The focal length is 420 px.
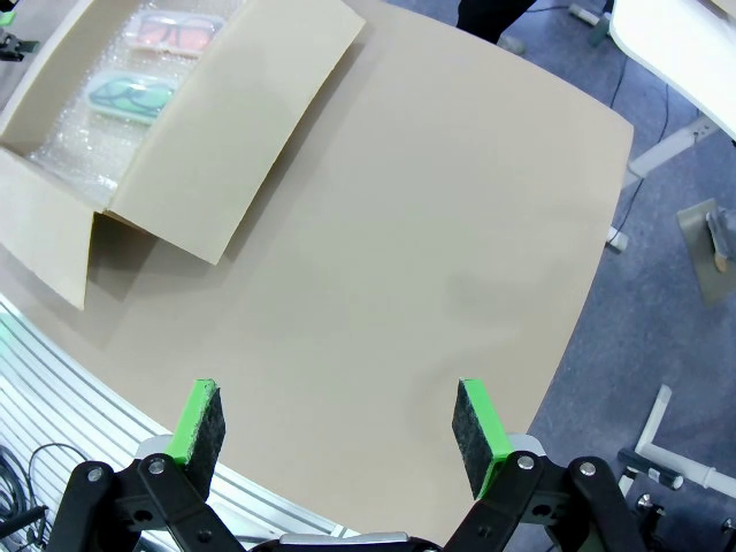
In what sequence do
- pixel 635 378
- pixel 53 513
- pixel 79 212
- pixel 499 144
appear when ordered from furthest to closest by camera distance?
1. pixel 635 378
2. pixel 53 513
3. pixel 499 144
4. pixel 79 212

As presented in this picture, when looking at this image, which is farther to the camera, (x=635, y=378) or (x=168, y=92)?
(x=635, y=378)

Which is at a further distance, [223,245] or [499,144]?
[499,144]

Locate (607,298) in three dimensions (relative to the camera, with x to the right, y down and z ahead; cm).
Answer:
(83.6, 5.1, 129.1)

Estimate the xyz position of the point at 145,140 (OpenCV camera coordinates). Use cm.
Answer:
(-21.8, -13.9, 34.9)

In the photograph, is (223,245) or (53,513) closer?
(223,245)

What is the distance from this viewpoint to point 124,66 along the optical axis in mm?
460

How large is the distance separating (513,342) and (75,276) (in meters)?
0.472

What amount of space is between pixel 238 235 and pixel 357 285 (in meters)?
0.141

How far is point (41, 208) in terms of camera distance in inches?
13.76

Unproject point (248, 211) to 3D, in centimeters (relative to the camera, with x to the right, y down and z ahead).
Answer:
(-13.1, -8.0, 43.8)

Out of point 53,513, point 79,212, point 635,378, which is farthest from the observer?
point 635,378

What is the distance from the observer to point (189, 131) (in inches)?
14.38

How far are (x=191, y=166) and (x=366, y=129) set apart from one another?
19.5 centimetres

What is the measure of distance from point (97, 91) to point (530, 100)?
1.915 ft

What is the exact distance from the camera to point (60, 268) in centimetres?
36.6

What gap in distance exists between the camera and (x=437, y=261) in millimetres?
431

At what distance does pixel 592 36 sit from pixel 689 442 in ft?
5.654

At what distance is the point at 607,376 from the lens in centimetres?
126.2

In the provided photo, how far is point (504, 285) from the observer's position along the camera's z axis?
1.401 feet

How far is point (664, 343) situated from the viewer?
1270 millimetres

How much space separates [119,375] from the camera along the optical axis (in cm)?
42.4

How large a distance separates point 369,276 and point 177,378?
24.2cm
